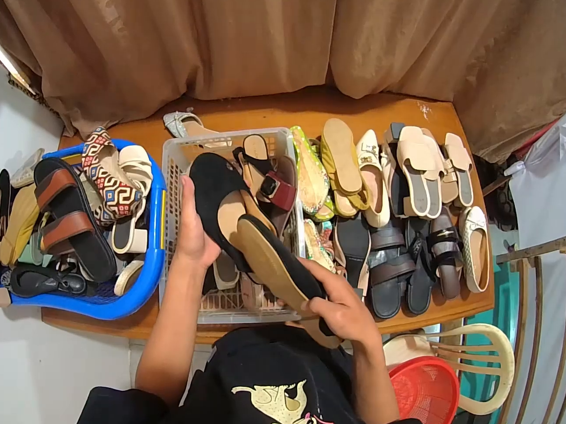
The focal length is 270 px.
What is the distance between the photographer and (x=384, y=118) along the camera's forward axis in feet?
2.708

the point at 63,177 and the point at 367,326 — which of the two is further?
the point at 63,177

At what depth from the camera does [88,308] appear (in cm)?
43.4

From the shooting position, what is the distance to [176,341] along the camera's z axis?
0.349 meters

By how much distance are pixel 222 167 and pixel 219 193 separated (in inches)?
1.45

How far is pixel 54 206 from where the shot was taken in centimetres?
38.1

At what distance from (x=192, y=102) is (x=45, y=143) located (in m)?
0.565

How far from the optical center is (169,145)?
2.009 ft

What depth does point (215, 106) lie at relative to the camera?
811 mm

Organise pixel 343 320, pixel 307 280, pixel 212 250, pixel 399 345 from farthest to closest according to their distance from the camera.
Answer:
1. pixel 399 345
2. pixel 212 250
3. pixel 307 280
4. pixel 343 320

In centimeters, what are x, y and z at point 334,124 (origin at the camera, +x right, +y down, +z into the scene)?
(14.2, -23.3, 69.1)

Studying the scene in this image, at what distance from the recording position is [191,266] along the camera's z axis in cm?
36.5

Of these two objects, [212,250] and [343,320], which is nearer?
[343,320]

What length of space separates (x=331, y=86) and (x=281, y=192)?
490 millimetres

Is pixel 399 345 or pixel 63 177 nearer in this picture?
pixel 63 177

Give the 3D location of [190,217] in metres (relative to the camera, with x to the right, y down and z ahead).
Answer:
(-0.125, 0.007, 0.353)

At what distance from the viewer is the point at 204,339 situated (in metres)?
0.624

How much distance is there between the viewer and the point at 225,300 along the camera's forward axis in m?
0.655

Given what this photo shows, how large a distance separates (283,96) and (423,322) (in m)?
0.810

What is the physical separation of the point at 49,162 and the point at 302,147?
0.566m

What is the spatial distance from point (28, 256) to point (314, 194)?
69.8cm

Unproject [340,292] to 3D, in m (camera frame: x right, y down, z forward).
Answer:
(0.077, 0.103, 0.339)

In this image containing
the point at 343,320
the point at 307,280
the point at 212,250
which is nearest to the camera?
the point at 343,320
